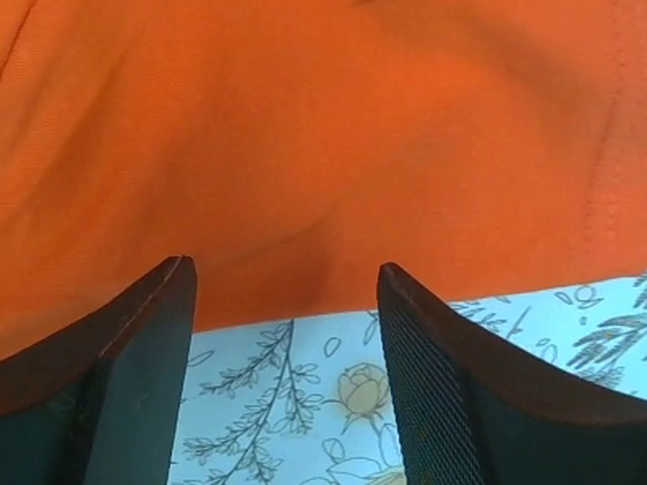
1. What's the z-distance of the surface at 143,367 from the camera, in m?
approx. 0.100 m
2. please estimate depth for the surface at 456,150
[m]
approx. 0.169 m
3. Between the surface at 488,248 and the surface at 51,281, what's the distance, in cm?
approx. 12.0 cm
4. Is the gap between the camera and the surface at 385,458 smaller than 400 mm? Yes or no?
yes
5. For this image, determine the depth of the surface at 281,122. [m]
approx. 0.156 m
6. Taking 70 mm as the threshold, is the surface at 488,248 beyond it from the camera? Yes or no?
yes
